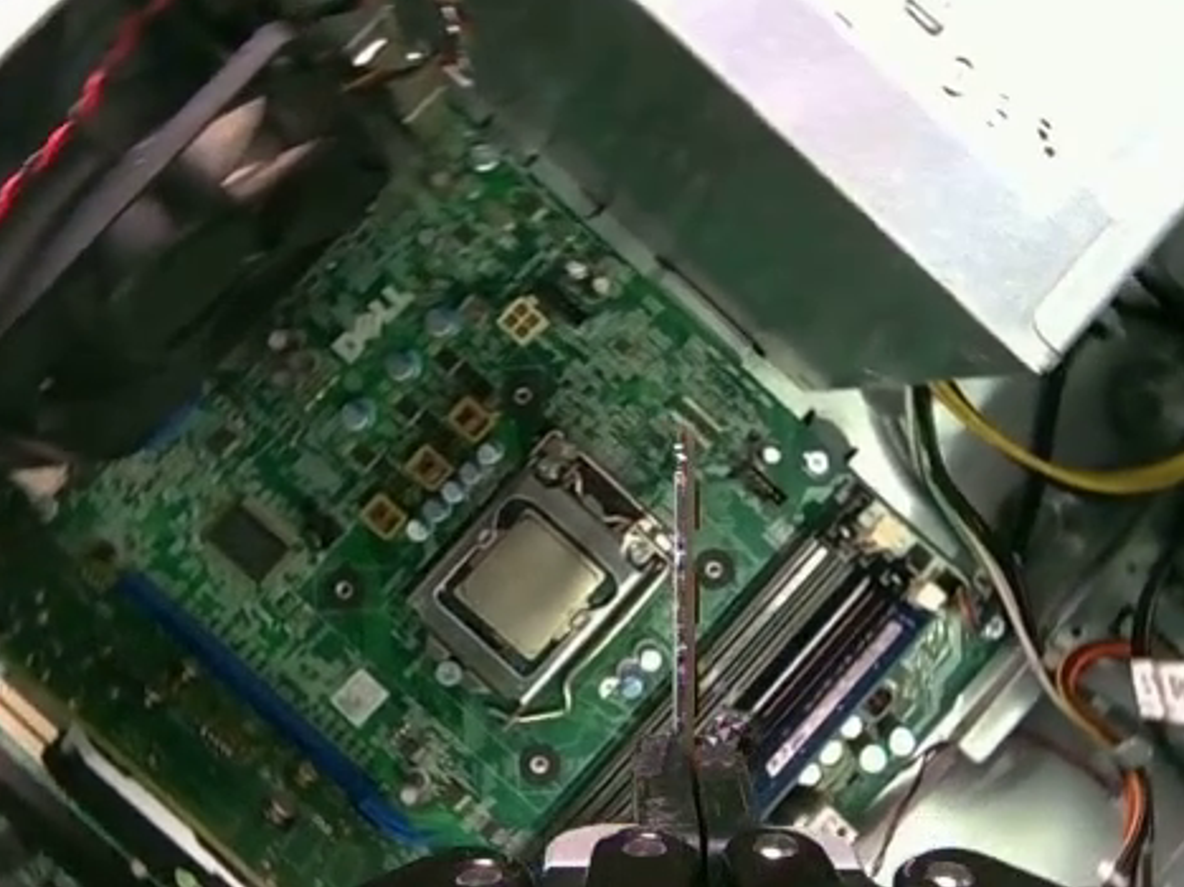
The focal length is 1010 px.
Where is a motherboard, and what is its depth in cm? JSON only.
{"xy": [358, 622], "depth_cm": 28.7}
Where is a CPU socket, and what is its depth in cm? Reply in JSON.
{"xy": [561, 558], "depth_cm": 28.6}
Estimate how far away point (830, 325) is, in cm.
22.6
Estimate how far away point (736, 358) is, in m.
0.30
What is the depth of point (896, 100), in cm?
15.6
